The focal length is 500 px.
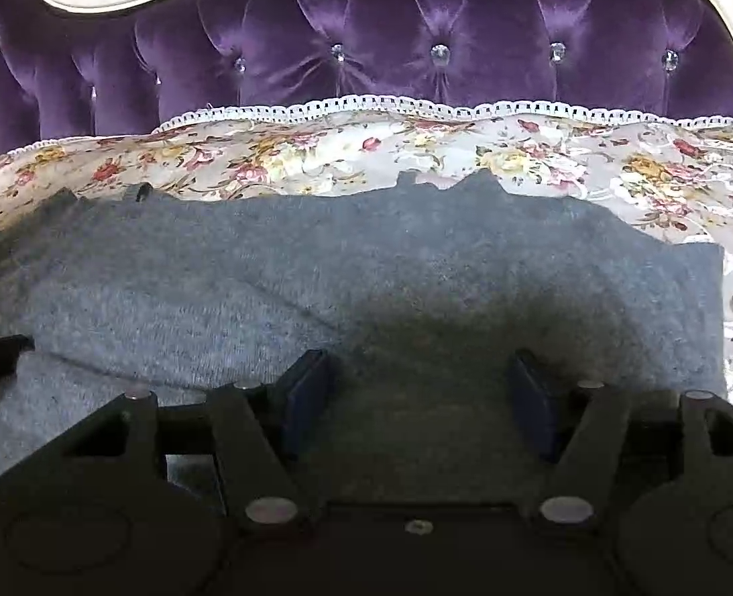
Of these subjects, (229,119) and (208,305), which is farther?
(229,119)

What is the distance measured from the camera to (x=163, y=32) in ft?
1.285

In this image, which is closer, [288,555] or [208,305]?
[288,555]

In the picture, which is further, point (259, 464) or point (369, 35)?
point (369, 35)

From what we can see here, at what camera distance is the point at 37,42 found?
412 mm

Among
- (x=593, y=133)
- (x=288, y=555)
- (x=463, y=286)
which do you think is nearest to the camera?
(x=288, y=555)

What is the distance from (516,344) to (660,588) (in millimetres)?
98

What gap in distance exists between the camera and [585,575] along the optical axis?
0.151 ft

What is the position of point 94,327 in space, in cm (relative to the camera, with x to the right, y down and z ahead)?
(-10.2, 1.3, 16.8)

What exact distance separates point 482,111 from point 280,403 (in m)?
0.309

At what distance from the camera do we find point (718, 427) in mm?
71

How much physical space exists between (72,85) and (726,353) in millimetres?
580

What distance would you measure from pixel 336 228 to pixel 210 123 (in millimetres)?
236

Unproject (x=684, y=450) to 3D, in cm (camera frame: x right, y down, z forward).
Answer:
(4.9, 2.5, 6.4)

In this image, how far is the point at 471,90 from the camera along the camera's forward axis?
0.354 metres

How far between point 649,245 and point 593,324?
59 millimetres

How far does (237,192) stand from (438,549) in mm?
254

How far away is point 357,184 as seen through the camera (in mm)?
271

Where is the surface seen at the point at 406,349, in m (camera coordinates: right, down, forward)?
(0.011, 0.014, 0.140)

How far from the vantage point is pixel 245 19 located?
365 millimetres

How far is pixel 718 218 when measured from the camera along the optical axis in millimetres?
199

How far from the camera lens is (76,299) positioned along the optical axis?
0.180 metres

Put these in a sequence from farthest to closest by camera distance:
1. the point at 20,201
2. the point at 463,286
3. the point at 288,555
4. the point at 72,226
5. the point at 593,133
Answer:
the point at 20,201, the point at 593,133, the point at 72,226, the point at 463,286, the point at 288,555
